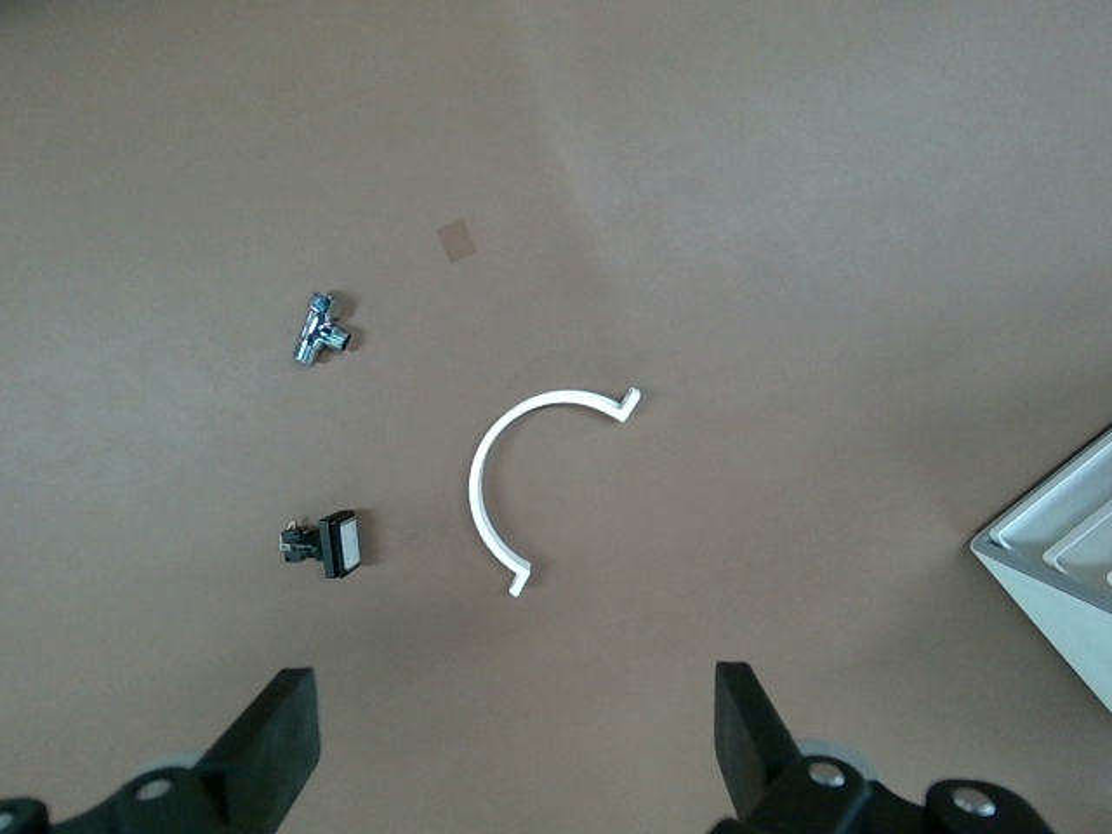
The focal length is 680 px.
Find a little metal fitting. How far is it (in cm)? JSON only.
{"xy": [322, 334], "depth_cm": 54.0}
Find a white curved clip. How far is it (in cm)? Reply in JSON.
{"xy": [615, 409], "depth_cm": 54.5}
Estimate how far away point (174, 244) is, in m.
0.545
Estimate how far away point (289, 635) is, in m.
0.584
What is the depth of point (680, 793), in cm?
59.9
